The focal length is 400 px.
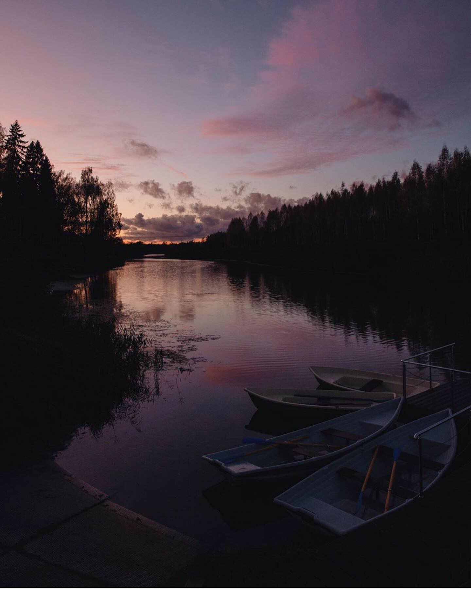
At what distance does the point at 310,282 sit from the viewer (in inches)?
2416

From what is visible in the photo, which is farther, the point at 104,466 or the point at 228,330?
the point at 228,330

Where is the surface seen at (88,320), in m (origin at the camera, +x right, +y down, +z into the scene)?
(-9.99, 1.78, 27.14)

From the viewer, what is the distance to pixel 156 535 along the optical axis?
7105 millimetres

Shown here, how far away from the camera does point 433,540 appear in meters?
5.73

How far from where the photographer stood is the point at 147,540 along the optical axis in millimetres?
6914

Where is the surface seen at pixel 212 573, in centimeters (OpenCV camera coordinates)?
(-34, 410, 588)

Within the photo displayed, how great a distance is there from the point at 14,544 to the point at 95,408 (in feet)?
26.2

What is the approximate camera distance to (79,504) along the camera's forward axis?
792 cm

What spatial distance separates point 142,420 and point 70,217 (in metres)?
71.4

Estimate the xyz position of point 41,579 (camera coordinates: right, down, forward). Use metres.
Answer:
(-2.78, 4.09, 5.73)

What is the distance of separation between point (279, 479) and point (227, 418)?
5.14m

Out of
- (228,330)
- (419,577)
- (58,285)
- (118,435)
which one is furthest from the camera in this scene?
(58,285)

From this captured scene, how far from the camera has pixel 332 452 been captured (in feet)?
30.1

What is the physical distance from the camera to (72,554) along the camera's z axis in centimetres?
632

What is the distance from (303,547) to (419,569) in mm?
2573

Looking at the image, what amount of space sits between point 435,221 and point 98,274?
64574mm

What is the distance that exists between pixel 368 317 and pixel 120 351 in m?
21.2

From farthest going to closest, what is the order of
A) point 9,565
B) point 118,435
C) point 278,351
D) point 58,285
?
point 58,285 > point 278,351 > point 118,435 > point 9,565

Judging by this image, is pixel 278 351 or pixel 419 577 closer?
pixel 419 577

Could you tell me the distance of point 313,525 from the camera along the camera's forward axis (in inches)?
268

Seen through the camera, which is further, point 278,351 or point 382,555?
point 278,351

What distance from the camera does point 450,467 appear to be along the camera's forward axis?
9406 millimetres
